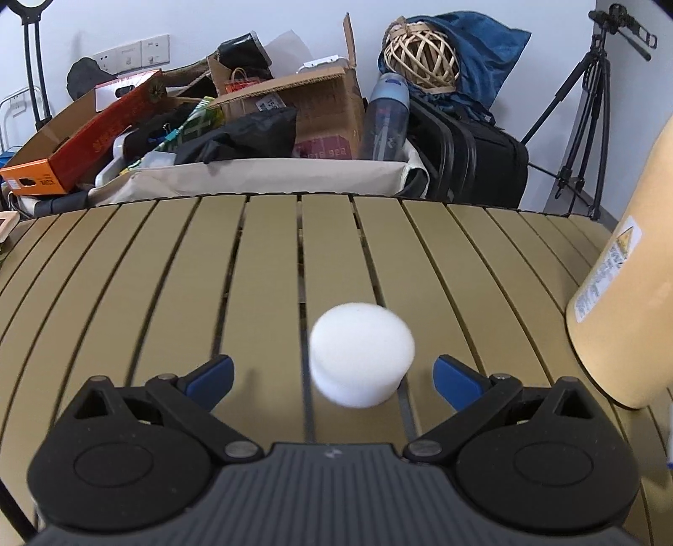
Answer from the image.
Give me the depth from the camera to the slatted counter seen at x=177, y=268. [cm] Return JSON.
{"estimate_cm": 25.2}
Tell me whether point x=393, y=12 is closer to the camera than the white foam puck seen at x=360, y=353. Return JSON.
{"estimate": false}
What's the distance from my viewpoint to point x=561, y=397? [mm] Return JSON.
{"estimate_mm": 71}
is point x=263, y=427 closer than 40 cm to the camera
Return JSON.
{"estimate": true}
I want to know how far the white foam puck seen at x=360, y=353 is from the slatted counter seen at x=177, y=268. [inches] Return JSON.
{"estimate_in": 7.1}
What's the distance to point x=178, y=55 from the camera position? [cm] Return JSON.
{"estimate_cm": 61.6}
